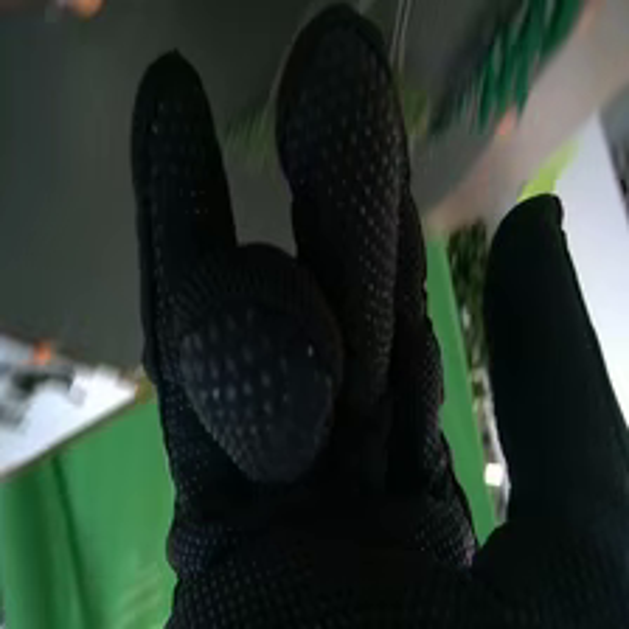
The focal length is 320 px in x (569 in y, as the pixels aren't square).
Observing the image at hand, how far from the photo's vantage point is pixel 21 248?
0.162 metres

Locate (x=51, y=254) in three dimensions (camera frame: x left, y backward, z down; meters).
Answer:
(0.146, -0.173, -0.018)

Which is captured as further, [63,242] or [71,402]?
[71,402]

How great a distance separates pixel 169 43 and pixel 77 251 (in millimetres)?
98

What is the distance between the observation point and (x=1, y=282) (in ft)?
0.555

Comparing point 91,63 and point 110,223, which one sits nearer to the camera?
point 91,63

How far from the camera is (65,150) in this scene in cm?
14.2

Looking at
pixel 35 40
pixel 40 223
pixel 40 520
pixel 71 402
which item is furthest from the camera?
pixel 40 520

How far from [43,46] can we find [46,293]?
109 millimetres

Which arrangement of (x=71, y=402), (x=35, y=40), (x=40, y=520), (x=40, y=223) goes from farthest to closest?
(x=40, y=520)
(x=71, y=402)
(x=40, y=223)
(x=35, y=40)

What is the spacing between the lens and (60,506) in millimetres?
1173

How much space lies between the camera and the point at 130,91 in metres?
0.141

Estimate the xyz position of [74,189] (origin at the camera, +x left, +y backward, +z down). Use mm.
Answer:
(120, -155, -34)

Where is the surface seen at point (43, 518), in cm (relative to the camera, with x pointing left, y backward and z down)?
(99.7, -114.4, 42.1)

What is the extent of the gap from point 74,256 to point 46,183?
1.67 inches

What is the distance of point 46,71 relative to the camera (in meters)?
0.120

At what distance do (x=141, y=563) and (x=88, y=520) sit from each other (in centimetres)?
21.6

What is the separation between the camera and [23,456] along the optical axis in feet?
1.163

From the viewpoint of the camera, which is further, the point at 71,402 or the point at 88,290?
the point at 71,402

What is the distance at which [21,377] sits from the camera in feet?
0.760

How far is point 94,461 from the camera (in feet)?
4.000

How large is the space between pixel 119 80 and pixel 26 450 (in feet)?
1.148

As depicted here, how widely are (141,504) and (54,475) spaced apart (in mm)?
316
